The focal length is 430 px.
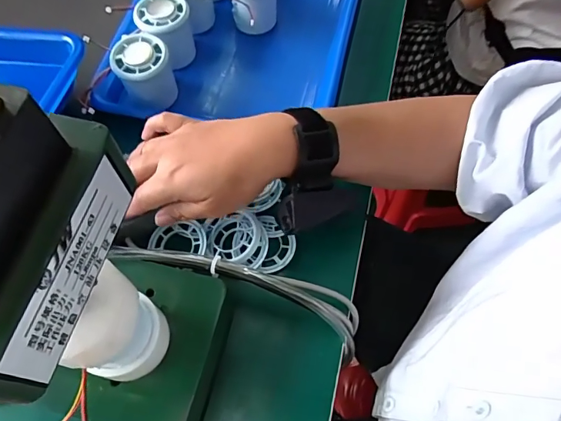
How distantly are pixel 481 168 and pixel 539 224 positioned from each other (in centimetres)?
6.4

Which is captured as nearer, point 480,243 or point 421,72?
point 480,243

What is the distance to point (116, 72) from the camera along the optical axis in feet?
1.403

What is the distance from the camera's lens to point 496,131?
350 mm

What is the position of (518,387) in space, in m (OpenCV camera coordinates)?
(0.139, 0.104, 0.242)

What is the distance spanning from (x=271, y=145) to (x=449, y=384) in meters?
0.211

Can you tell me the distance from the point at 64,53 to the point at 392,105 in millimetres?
312

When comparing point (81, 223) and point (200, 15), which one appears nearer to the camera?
point (81, 223)

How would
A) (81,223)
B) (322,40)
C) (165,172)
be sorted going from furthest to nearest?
(322,40), (165,172), (81,223)

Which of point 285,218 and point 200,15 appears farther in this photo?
point 200,15

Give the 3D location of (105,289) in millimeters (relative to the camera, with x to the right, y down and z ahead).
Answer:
(-95, 43, 228)

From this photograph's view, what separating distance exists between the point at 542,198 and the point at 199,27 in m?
0.402

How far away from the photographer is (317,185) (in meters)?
0.349

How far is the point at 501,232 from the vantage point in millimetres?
335

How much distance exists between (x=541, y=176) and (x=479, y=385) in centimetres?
15.6

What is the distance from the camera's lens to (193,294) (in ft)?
1.089

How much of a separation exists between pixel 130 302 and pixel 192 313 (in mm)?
84

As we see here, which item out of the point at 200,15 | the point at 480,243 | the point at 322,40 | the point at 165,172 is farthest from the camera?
the point at 322,40

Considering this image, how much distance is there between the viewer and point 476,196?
354mm

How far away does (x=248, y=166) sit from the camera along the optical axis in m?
0.319

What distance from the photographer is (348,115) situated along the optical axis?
0.361 metres

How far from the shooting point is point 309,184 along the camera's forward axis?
0.345 m

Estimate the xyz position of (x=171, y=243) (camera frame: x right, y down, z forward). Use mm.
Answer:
(-101, 32, 396)
